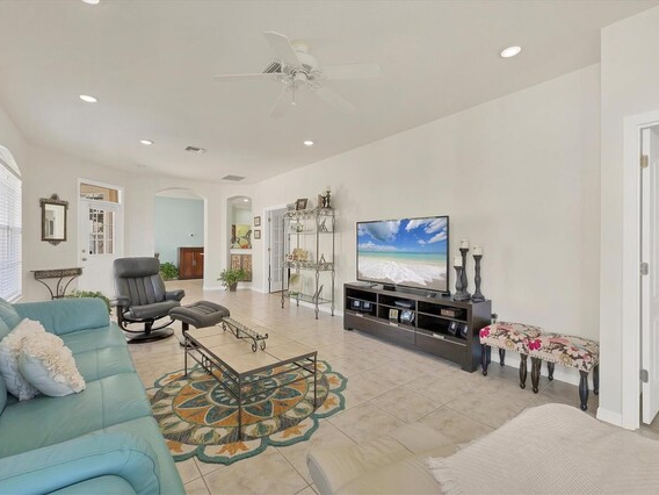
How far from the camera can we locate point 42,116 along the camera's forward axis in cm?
385

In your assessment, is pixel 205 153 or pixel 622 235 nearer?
pixel 622 235

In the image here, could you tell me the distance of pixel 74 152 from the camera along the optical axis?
536 centimetres

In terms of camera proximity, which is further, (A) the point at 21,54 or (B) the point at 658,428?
(A) the point at 21,54

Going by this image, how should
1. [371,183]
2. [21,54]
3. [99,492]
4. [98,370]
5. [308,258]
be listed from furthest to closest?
[308,258], [371,183], [21,54], [98,370], [99,492]

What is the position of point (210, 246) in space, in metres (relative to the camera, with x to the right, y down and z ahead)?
(-3.00, -0.01, 8.03)

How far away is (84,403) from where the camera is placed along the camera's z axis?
1.54 meters

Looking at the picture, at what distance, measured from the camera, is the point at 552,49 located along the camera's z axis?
2333mm

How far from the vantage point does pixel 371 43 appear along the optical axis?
2.32m

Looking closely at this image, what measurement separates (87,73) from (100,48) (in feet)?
1.74

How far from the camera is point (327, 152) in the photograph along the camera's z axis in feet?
16.8

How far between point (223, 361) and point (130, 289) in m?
2.59

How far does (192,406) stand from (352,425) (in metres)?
1.20

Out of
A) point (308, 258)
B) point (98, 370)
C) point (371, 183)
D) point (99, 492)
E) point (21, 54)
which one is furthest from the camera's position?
point (308, 258)

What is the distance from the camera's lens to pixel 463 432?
6.54 feet

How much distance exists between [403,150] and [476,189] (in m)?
1.21

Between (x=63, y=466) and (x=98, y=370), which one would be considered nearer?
(x=63, y=466)

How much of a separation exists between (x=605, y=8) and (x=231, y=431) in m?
3.61

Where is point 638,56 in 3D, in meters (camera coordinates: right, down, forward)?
(2.03, -1.25, 1.97)

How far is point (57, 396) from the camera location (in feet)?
5.29

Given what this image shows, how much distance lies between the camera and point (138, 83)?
116 inches

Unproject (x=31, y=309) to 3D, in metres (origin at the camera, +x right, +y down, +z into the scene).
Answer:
(-2.35, 0.49, 2.56)

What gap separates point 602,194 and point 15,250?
661cm
